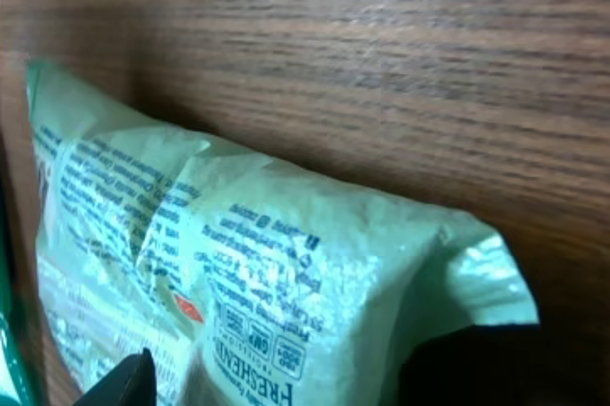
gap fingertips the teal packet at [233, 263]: 2.5 cm
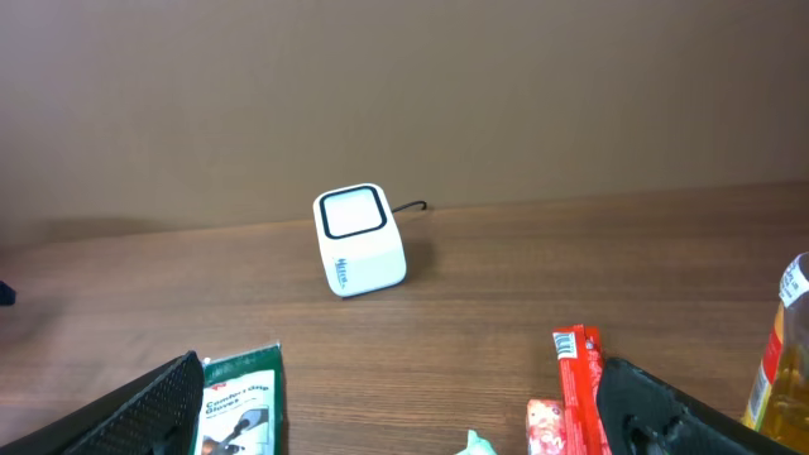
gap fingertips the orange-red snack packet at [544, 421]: 20.4 cm
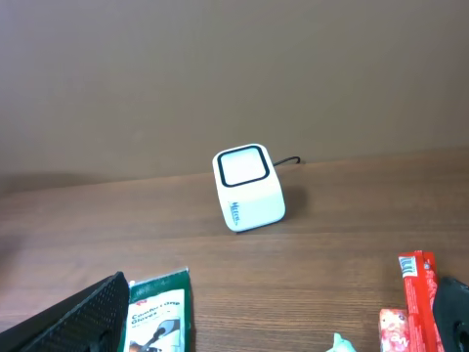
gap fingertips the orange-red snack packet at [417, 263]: 24.4 cm
